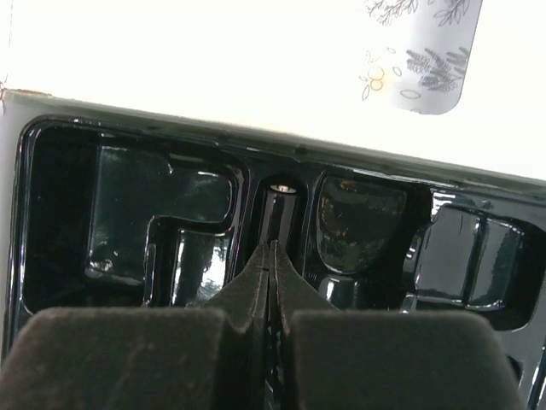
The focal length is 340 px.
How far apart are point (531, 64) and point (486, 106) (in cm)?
2.2

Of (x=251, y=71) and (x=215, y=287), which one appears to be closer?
(x=251, y=71)

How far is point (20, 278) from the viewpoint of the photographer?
16.0cm

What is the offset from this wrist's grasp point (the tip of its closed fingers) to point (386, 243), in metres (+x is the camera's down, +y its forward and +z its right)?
(0.000, 0.030, 0.062)

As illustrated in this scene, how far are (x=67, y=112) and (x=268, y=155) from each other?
0.092 meters

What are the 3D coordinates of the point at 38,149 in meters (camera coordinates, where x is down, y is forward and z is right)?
(-0.027, 0.153, -0.108)

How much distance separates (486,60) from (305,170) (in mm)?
82

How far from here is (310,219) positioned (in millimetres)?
152

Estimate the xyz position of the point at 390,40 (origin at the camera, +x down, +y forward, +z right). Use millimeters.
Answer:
(-94, 187, 66)

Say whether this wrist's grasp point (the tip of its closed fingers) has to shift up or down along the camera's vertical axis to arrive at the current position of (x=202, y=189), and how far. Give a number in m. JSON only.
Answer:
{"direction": "up", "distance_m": 0.030}

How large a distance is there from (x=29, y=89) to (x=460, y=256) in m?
0.207

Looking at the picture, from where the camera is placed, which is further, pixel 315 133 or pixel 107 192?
pixel 107 192

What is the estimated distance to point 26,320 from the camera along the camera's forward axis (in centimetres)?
16.4

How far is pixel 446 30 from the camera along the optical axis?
0.185 m

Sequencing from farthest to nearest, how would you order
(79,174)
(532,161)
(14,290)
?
(79,174) > (14,290) > (532,161)

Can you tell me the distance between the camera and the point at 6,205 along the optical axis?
0.153 metres

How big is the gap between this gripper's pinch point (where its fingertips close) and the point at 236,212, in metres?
0.050

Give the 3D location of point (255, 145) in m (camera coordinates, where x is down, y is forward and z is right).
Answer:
(-0.027, 0.145, -0.008)

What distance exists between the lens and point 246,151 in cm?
14.7

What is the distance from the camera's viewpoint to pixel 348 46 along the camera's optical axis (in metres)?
0.188

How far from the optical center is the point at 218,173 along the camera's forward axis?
19.1 cm

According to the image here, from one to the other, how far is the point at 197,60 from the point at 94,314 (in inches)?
4.83

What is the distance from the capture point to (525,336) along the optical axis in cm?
14.9

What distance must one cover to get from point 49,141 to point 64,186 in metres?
0.026

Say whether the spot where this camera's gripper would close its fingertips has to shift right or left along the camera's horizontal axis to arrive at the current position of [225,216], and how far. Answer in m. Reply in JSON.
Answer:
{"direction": "left", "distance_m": 0.026}

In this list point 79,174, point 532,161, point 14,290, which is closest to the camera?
point 532,161

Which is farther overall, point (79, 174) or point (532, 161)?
point (79, 174)
